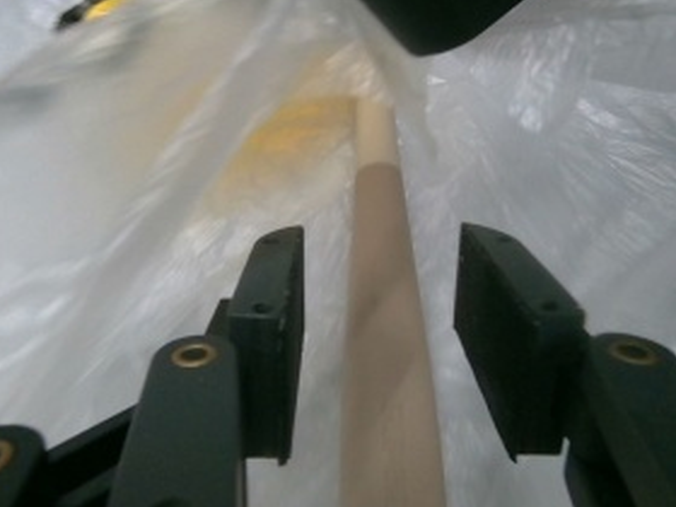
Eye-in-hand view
Could you work out the distance between the light wooden rod at <385, 409> and pixel <281, 295>?
Roughly 1.5 in
depth of the light wooden rod at <385, 409>
Roughly 4.0 in
What's the distance to pixel <537, 298> from the camera position?
Roughly 3.0 in
distance from camera to pixel <61, 334>?
Roughly 5.6 in
